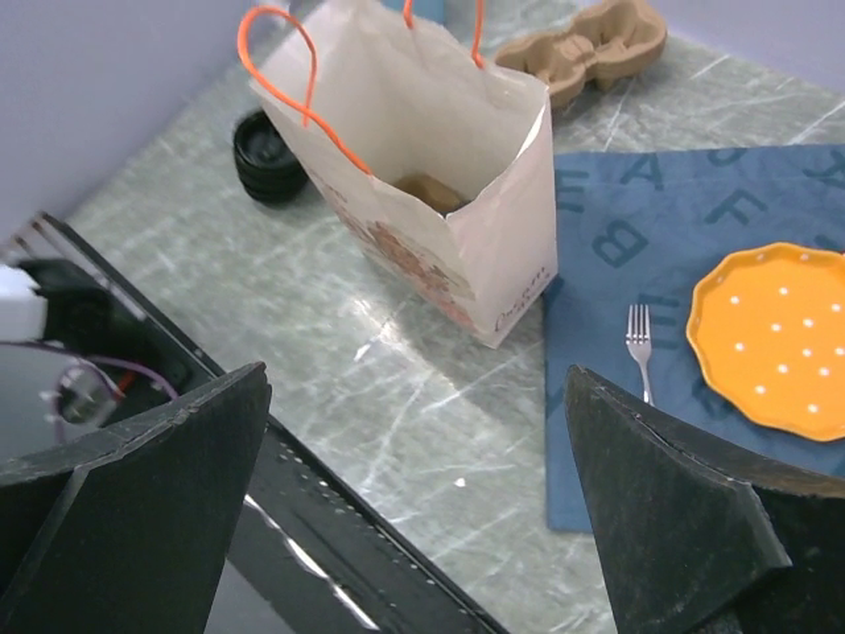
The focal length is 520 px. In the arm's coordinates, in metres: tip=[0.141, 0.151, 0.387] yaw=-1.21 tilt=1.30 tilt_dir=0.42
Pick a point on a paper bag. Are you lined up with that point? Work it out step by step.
Paper bag: pixel (374, 95)
Spot straight below the gripper: (507, 497)
Gap right in the picture ≈ -0.097 m
Gap up in the picture ≈ 0.350 m
Picture right, in the arm's axes = (cos(yaw), sin(yaw)) = (cos(-1.21), sin(-1.21)) = (0.353, -0.936)
Picture up, in the arm's axes = (-sin(yaw), cos(yaw)) = (0.936, 0.353)
Move = gap right × picture right + gap up × picture up = -0.097 × (0.353, -0.936) + 0.350 × (0.936, 0.353) = (0.293, 0.214) m
Target = tip + move = (0.141, 0.151) + (0.293, 0.214) = (0.434, 0.365) m
Distance to move = √(0.293² + 0.214²) = 0.363 m
Lined up (within 0.02 m)? 0.363 ≥ 0.02, so no
